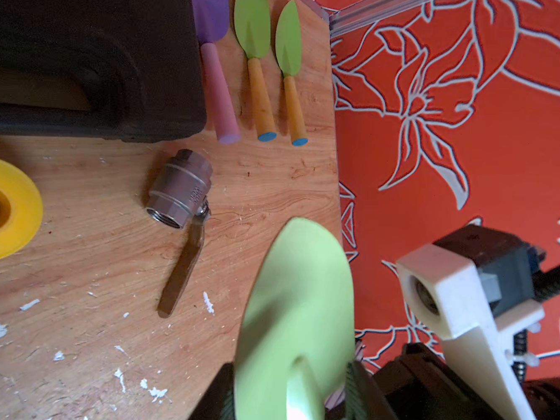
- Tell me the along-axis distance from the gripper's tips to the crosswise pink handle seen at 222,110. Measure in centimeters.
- 25.8 cm
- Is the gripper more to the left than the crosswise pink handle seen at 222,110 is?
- Nope
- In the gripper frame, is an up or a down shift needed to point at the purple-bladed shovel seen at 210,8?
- Up
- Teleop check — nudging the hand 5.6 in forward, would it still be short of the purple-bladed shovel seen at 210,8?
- Yep
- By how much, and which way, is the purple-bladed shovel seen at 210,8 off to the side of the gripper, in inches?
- 3.4 in to the left
